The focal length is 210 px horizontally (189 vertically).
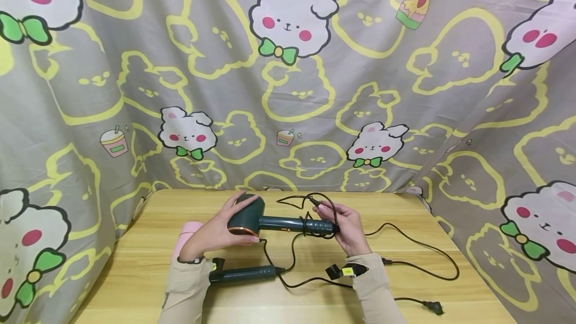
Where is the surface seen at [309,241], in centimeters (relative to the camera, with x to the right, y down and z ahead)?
(6.4, 26.0, 62.7)

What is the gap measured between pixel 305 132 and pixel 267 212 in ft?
1.057

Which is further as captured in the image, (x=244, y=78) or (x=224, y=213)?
(x=244, y=78)

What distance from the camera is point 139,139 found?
64.5 centimetres

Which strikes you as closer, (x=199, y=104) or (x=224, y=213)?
(x=224, y=213)

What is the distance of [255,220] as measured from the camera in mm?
467

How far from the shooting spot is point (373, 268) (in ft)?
1.333

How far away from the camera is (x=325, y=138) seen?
0.673 m

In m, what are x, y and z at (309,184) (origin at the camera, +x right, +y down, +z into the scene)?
(0.081, 0.091, 0.796)

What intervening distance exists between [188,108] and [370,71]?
0.511 meters

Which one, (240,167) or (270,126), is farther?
(240,167)

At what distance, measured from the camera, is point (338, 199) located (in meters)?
0.791

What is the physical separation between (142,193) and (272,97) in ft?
1.723

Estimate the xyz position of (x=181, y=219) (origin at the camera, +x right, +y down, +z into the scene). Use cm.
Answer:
(-34.1, 20.3, 66.8)

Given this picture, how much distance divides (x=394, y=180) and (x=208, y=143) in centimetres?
68.0

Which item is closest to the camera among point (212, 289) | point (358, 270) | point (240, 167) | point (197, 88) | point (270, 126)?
point (358, 270)

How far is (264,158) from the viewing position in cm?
71.8

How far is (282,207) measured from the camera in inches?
28.40

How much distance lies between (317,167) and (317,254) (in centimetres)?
30.9

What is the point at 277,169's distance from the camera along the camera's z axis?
746 mm

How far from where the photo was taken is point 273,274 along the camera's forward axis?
1.724 ft

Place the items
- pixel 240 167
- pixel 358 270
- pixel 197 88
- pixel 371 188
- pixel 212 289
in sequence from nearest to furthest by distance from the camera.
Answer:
pixel 358 270 < pixel 212 289 < pixel 197 88 < pixel 240 167 < pixel 371 188

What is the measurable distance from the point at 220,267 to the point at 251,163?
0.370m
